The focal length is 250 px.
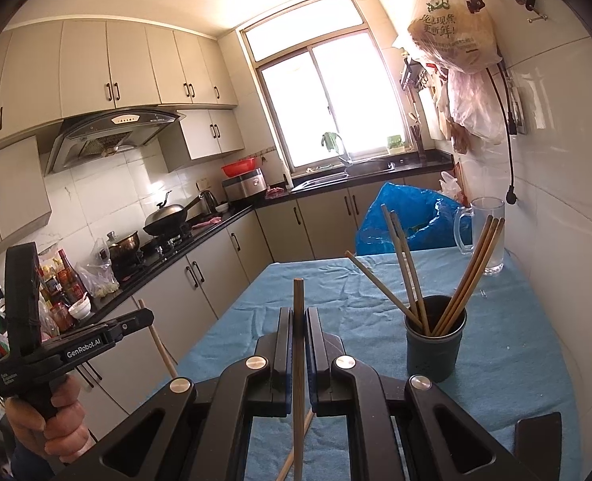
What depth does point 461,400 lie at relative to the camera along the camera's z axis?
0.207 m

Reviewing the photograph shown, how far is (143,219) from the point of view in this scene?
149.9 centimetres

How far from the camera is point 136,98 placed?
3.524 ft

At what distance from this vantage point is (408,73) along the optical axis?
108.5 cm

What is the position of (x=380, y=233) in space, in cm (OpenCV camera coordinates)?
(30.1, -2.7, 83.9)

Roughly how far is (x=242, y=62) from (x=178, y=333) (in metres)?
2.339

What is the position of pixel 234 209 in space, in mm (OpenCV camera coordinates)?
(-477, -243, 1852)

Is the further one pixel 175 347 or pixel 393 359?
pixel 175 347

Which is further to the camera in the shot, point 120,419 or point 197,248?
point 197,248

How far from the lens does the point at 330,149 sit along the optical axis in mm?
1798

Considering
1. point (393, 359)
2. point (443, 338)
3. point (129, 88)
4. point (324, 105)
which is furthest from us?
point (324, 105)

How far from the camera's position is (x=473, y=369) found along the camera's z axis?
239 millimetres

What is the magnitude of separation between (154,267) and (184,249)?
0.210m

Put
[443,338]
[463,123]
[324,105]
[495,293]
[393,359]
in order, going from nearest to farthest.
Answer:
[443,338], [393,359], [495,293], [463,123], [324,105]

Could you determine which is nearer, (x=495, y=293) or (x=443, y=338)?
(x=443, y=338)

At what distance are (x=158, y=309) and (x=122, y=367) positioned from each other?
0.342m

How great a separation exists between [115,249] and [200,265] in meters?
0.488

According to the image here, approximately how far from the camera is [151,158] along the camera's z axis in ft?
5.222

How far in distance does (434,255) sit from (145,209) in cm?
176.4

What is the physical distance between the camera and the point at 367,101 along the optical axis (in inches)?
69.75

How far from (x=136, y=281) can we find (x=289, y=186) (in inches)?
54.56

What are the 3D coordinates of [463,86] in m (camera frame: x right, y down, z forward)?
(0.481, -0.453, 0.474)

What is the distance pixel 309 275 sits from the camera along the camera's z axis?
0.655 m
